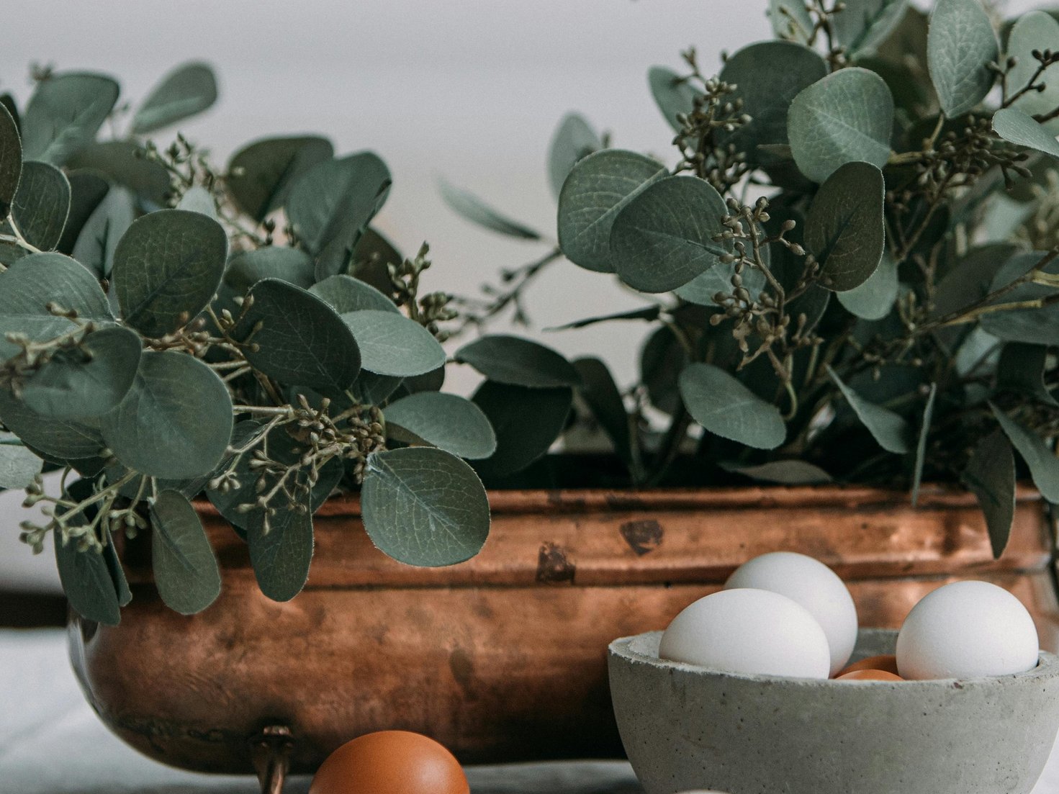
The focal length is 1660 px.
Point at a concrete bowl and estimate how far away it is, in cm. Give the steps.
Pixel: (842, 750)
Edges: (618, 721), (1037, 771)
Apparent size = √((1037 − 618)² + (771 − 721)²) = 422 px
Real size ≈ 13.6 cm
Distance = focal length × real size / apparent size = 1660 × 13.6 / 422 = 53.5 cm
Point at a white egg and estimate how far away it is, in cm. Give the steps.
Pixel: (748, 635)
Edges: (668, 626), (829, 644)
Apparent size = √((829 − 668)² + (644 − 626)²) = 162 px
Real size ≈ 5.3 cm
Distance = focal length × real size / apparent size = 1660 × 5.3 / 162 = 54.3 cm
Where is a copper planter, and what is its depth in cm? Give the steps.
Pixel: (505, 617)
Edges: (90, 694), (1044, 521)
Apparent size = √((1044 − 90)² + (694 − 521)²) = 970 px
Real size ≈ 36.7 cm
Distance = focal length × real size / apparent size = 1660 × 36.7 / 970 = 62.8 cm
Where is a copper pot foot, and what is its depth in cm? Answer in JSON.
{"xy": [271, 766], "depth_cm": 62.9}
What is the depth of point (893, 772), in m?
0.53
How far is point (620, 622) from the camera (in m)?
0.64
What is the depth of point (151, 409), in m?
0.51
